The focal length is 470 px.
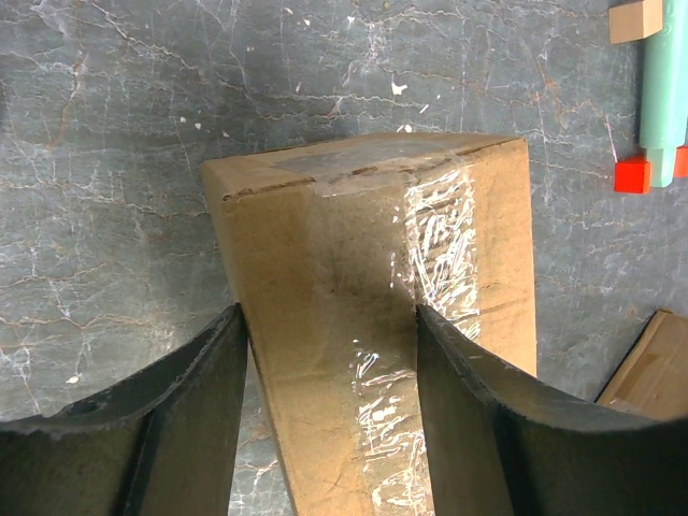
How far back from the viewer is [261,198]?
0.401 feet

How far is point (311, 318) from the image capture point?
0.134 m

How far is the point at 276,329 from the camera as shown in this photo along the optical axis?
13.2 centimetres

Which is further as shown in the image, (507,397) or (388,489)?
(388,489)

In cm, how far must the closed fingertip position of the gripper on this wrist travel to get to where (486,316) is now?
5.1

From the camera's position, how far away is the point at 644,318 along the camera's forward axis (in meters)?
0.480

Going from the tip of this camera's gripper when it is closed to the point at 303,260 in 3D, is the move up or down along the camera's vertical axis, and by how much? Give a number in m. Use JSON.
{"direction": "up", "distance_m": 0.018}

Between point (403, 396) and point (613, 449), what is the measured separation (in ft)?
0.349

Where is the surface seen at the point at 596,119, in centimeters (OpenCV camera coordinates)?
(20.0, -11.0, 37.0)

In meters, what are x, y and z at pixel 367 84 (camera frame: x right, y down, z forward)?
(0.013, -0.097, 0.259)

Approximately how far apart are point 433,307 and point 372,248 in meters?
0.028

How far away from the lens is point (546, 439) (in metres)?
0.055

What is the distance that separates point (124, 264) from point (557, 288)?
0.333 metres

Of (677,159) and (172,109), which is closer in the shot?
(172,109)

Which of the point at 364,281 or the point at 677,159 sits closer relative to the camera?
the point at 364,281

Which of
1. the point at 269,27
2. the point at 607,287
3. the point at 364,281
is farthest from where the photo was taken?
the point at 607,287

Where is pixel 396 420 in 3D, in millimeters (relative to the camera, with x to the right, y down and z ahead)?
(17, 52, 149)

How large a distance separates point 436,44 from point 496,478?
26.3 cm

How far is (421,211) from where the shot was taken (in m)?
0.137

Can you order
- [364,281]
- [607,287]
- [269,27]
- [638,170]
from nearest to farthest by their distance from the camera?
[364,281] < [269,27] < [638,170] < [607,287]

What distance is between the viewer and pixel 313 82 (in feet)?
0.797

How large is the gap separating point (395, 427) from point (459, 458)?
0.058m

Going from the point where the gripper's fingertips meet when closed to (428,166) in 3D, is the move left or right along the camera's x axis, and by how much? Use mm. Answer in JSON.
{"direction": "right", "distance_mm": 29}

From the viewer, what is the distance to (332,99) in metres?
0.251

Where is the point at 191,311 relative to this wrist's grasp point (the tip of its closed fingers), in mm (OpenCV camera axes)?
(-74, 8, 87)

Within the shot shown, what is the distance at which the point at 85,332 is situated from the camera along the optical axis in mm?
212

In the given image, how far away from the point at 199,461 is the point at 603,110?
40.0cm
